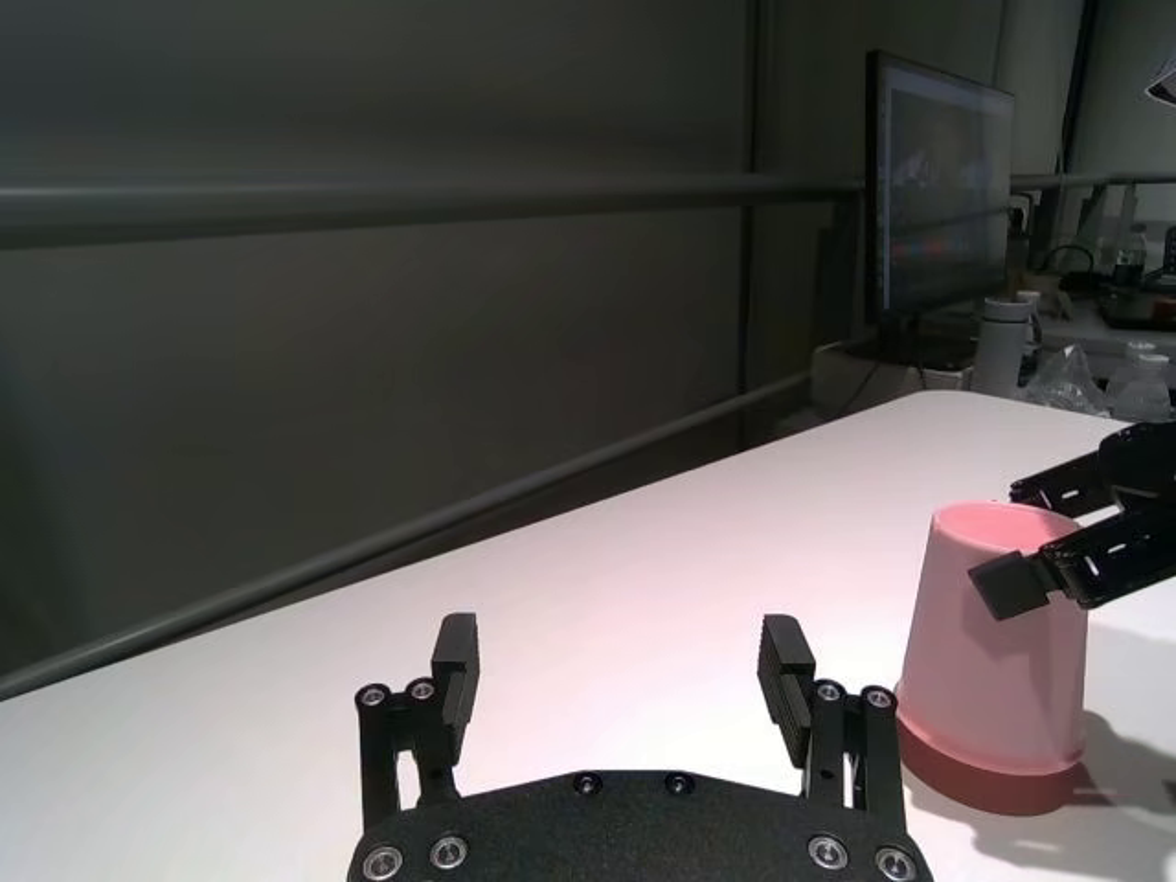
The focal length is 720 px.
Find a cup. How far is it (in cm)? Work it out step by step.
Location: (993, 634)
Edge pixels: (988, 808), (994, 503)
Size in pixels = sqrt((994 - 988)^2 + (808 - 503)^2) = 305 px
True size ≈ 11.3 cm
Depth = focal length * true size / size in pixels = 720 * 11.3 / 305 = 26.7 cm
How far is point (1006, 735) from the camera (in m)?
0.256
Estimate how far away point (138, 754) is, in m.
0.307
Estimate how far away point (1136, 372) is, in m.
0.947
